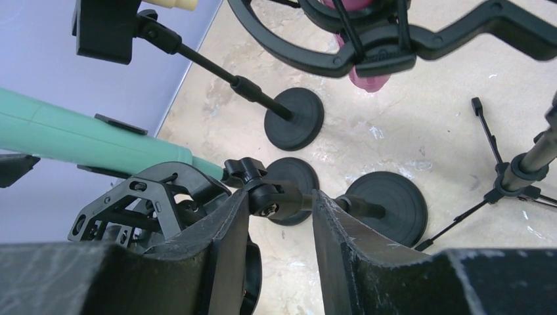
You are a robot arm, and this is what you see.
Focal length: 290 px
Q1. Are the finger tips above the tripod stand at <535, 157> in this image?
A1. No

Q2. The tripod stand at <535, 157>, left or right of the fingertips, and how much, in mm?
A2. Right by 149 mm

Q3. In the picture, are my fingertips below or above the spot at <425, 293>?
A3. Above

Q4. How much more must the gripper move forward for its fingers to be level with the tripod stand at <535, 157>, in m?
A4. 0.031 m

